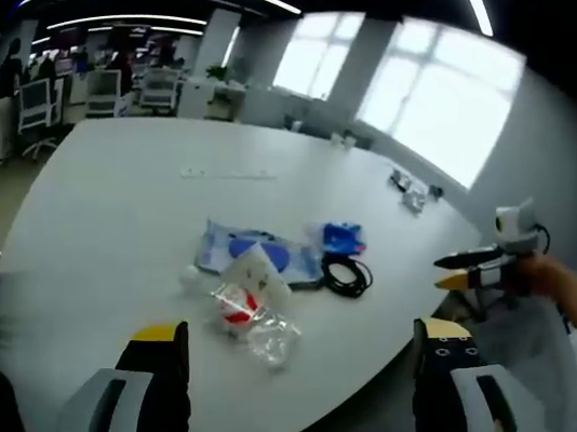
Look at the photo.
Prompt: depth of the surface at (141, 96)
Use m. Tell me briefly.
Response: About 2.159 m from the camera.

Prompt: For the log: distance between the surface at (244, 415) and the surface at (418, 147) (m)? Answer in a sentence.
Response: It's about 2.727 m.

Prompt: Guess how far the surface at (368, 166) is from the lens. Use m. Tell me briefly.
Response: Depth: 1.304 m.

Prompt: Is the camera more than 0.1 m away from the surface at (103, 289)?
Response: Yes

